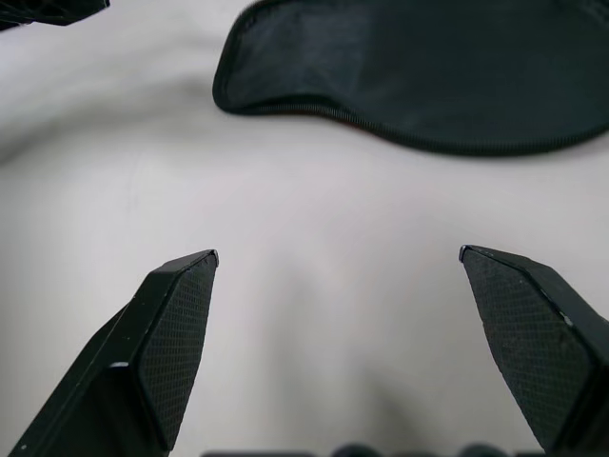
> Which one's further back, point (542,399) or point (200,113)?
That would be point (200,113).
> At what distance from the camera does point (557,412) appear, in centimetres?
Maybe 6.5 centimeters.
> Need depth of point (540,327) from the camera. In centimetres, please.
Somewhere near 6.9 centimeters.
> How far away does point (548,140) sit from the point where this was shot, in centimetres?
19.0 centimeters, roughly.
